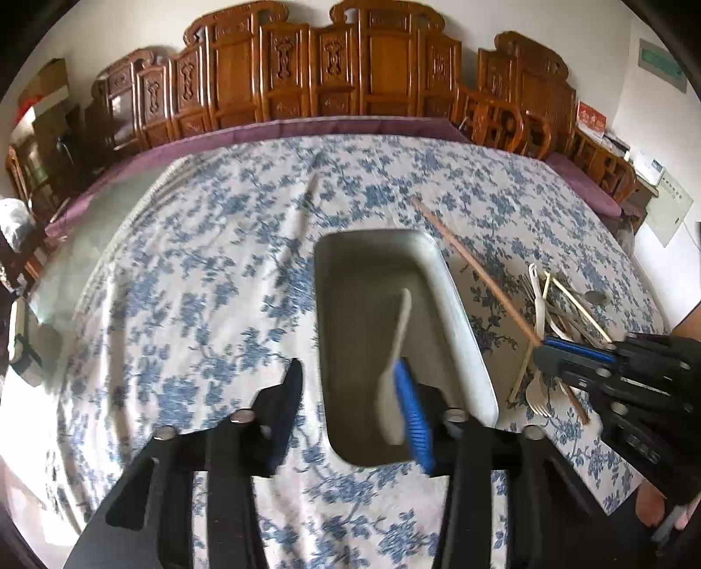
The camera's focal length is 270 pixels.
Input: Give the pixel coordinates of a white spoon.
Output: [390, 409]
Input: The surface at [554, 294] and the surface at [233, 380]: distance, in centimeters?
Output: 39.8 cm
